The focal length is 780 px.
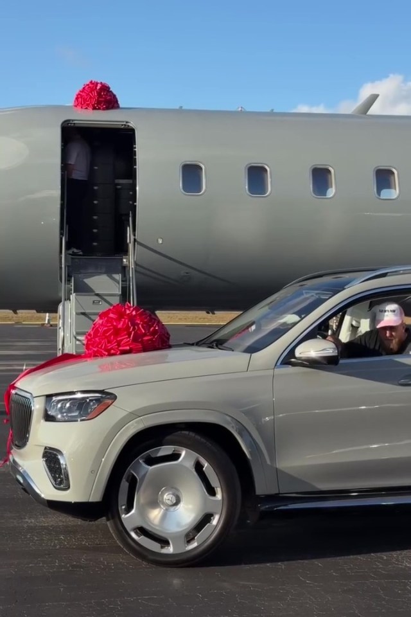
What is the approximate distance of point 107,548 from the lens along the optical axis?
194 inches

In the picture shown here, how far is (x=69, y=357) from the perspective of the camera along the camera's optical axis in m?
5.67

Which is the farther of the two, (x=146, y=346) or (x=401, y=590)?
(x=146, y=346)

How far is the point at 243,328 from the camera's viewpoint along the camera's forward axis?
570 cm

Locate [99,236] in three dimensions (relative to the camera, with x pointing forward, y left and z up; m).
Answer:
(11.99, 1.64, 1.11)

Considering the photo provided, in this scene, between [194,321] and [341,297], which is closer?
[341,297]

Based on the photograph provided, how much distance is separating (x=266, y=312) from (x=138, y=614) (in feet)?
8.23

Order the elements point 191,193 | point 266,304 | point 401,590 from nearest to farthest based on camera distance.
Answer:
point 401,590 < point 266,304 < point 191,193

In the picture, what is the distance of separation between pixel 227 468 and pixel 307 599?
85 cm

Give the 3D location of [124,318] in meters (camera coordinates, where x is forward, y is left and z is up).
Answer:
(5.88, 0.61, -0.08)

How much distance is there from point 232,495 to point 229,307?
26.5ft

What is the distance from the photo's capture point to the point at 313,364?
4.72 metres

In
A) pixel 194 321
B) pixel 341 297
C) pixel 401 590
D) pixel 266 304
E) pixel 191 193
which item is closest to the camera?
pixel 401 590

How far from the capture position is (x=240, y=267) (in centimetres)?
1164

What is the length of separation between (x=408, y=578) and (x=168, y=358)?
1.93 m

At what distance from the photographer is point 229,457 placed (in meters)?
4.71

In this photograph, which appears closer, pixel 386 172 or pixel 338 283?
pixel 338 283

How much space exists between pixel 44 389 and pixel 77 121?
720cm

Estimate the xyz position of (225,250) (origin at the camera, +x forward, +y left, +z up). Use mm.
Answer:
(11469, -288, 855)

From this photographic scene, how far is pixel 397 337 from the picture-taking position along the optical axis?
5.39m

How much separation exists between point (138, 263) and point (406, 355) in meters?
6.73

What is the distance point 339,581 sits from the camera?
441cm

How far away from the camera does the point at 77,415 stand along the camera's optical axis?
180 inches
